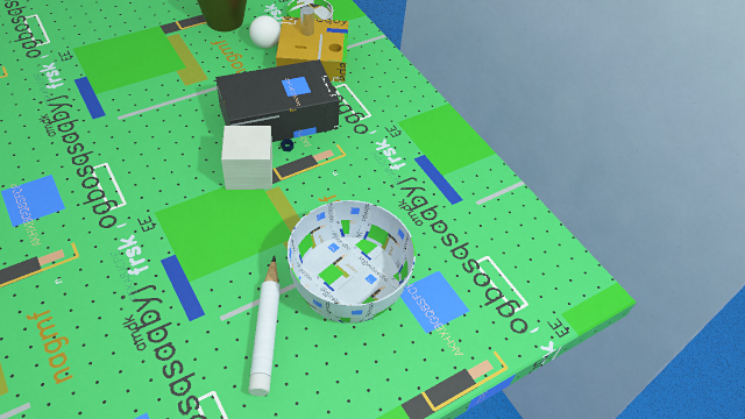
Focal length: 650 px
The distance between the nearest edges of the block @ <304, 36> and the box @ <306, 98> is 0.6 in.
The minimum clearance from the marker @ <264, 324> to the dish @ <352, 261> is 0.5 in.
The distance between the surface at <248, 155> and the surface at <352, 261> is 5.8 in.
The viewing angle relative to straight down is 39°.
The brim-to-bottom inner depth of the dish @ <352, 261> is 1.8 in.
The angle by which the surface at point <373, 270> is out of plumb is 90°.
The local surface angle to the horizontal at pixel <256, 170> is 90°.
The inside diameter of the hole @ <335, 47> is 0.6 in.
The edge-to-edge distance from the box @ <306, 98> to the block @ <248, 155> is 0.4 in.
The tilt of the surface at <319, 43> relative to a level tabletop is 0°.
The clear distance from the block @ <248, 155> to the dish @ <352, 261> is 3.1 in.
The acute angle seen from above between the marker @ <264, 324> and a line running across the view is 90°.
